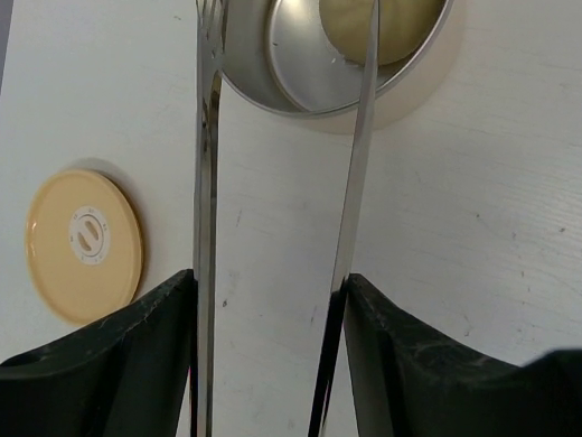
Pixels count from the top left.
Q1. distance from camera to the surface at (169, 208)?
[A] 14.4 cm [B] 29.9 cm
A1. B

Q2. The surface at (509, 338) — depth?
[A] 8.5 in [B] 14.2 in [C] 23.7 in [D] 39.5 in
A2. A

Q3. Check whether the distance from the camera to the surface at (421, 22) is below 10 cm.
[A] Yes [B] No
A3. B

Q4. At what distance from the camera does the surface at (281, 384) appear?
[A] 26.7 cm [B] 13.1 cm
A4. A

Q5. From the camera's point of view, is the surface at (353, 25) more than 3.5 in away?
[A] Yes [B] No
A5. A

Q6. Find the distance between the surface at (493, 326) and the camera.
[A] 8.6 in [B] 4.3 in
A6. A

